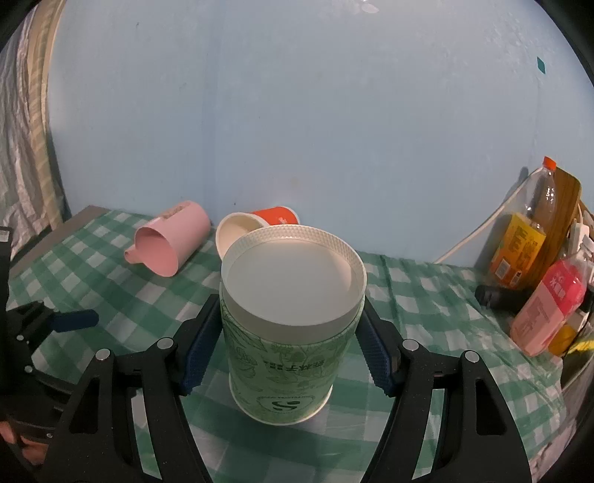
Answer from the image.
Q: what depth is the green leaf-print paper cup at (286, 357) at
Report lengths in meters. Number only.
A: 0.078
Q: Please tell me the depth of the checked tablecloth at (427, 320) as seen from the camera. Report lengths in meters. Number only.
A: 0.245
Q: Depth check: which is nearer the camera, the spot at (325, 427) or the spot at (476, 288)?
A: spot at (325, 427)
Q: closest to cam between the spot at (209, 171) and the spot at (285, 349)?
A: spot at (285, 349)
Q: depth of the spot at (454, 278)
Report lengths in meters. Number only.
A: 0.316
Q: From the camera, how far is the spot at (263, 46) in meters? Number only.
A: 0.224
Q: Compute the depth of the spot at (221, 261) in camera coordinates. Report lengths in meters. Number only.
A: 0.308
